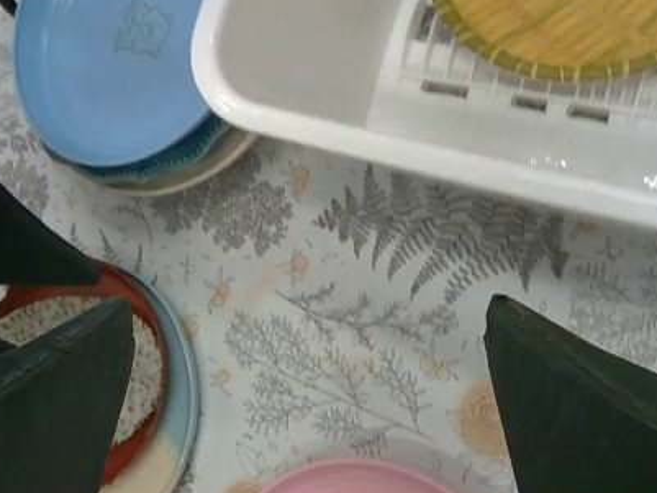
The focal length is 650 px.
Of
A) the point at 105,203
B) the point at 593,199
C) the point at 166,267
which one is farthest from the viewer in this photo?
the point at 105,203

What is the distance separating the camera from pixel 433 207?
39.4 centimetres

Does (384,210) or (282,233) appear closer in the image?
(384,210)

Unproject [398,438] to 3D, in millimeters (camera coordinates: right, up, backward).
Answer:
(41, -113, -383)

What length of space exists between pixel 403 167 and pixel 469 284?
170 millimetres

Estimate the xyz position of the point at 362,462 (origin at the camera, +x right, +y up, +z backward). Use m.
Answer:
(0.019, -0.120, -0.361)

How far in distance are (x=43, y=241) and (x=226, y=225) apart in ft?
0.428

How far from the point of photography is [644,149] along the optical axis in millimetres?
329

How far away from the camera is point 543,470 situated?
0.114 metres

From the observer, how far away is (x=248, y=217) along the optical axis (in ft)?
1.461

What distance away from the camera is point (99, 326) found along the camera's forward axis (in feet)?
0.409

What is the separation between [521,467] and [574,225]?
261 mm

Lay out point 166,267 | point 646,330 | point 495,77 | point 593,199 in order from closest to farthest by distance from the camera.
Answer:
point 593,199
point 646,330
point 495,77
point 166,267

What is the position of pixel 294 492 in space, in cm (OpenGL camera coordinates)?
(-2.1, -14.6, -38.4)

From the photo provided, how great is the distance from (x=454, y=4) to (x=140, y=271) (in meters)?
0.286

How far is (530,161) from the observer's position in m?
0.351

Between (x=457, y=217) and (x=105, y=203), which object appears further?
(x=105, y=203)

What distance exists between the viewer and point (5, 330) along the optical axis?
0.480 meters

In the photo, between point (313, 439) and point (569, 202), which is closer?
point (569, 202)

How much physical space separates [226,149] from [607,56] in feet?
0.717

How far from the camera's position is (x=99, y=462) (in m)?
0.126

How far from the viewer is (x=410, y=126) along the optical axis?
38.1cm

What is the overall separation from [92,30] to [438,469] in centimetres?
36.4
